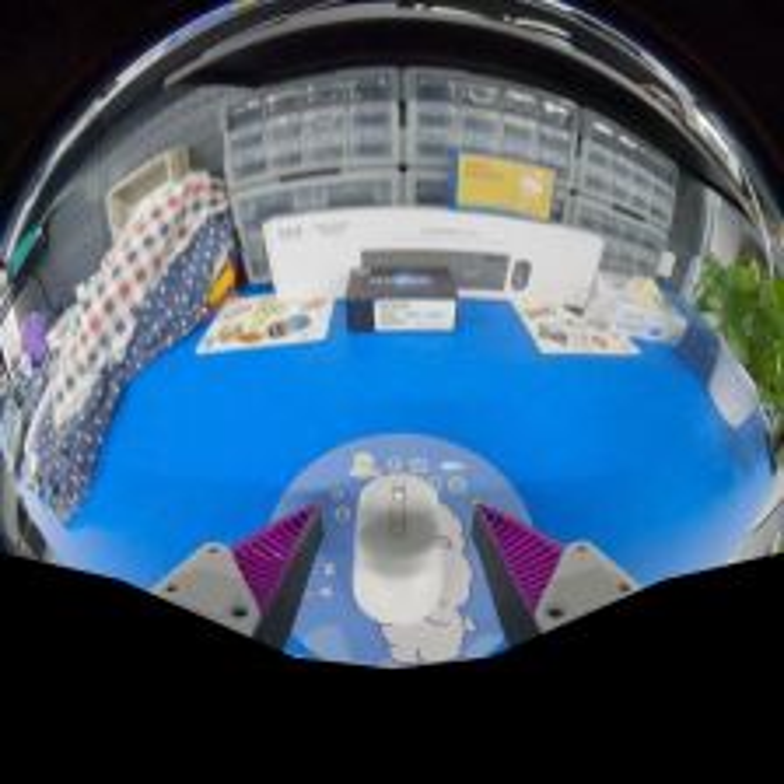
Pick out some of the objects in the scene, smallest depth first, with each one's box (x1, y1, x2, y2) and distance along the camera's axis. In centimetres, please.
1. blue mouse pad: [273, 434, 528, 665], 16.6 cm
2. white computer mouse: [354, 472, 441, 623], 17.5 cm
3. yellow box: [452, 154, 556, 220], 32.6 cm
4. white tissue pack: [584, 273, 686, 343], 36.3 cm
5. black box: [346, 266, 458, 332], 36.9 cm
6. clear plastic drawer cabinet: [406, 168, 570, 224], 38.8 cm
7. clear plastic drawer cabinet: [231, 172, 402, 284], 39.8 cm
8. sticker sheet: [514, 304, 640, 357], 40.7 cm
9. white keyboard box: [266, 206, 606, 308], 40.7 cm
10. sticker sheet: [196, 294, 332, 354], 43.4 cm

